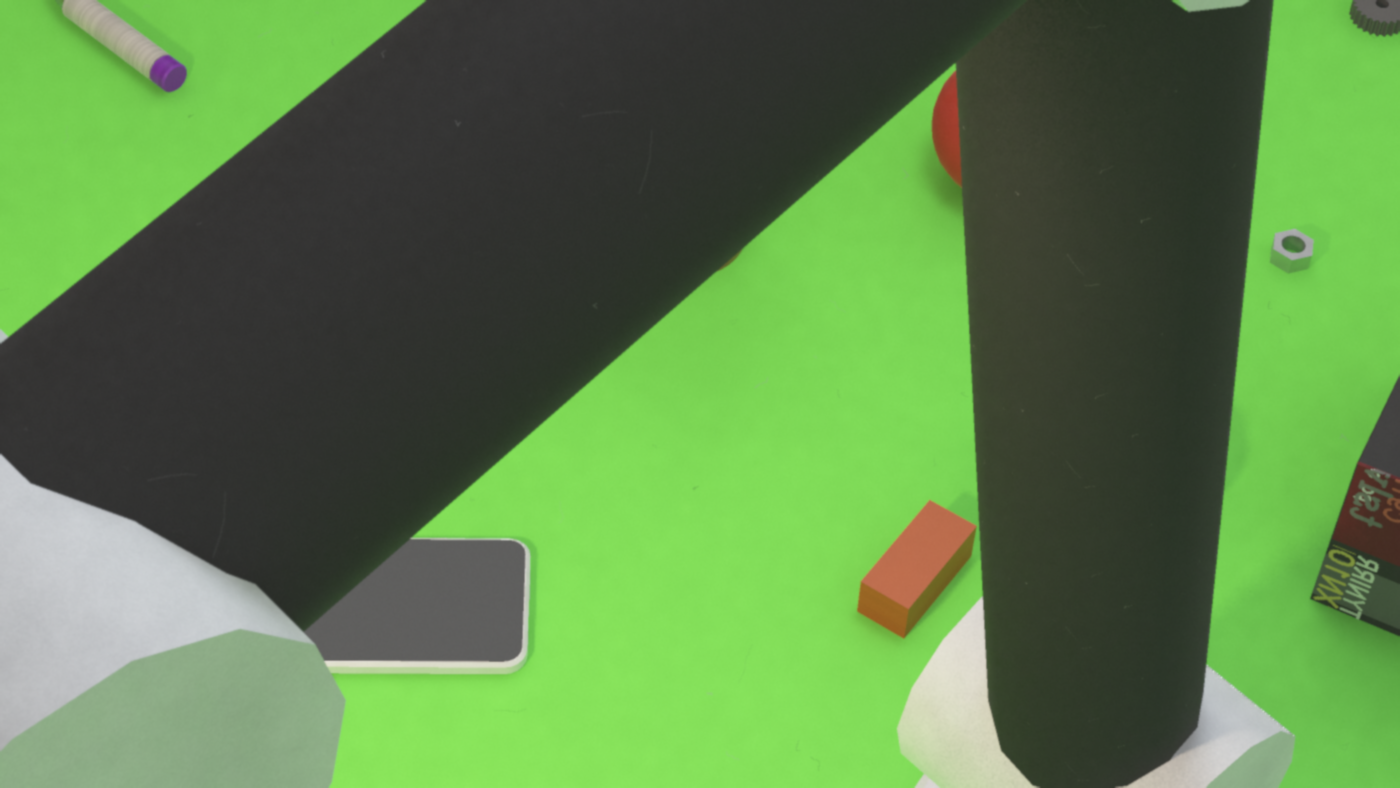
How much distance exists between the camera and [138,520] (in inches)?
18.25

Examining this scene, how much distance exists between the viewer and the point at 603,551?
47.66 inches

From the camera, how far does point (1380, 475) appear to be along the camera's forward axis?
3.701 ft

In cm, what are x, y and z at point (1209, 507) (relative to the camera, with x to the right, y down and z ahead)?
(15.7, 3.5, 82.3)

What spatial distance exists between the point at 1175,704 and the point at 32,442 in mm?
542

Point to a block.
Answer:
(916, 569)

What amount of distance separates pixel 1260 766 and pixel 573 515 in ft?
1.196

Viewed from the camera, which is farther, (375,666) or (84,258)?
(84,258)

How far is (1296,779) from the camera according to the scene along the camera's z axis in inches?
44.99

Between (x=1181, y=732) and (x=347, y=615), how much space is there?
1.302 feet

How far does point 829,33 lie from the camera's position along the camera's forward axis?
50.9 centimetres

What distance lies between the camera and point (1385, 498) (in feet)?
3.728

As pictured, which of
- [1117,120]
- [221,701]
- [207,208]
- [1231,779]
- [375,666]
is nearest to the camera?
[221,701]

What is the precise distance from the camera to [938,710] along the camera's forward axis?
39.30 inches

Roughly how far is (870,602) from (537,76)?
714 millimetres

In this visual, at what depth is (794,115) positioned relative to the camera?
51.2 centimetres

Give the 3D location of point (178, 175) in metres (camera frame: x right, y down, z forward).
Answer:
(-0.265, -0.111, 1.357)

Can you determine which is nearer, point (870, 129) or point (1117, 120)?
point (870, 129)
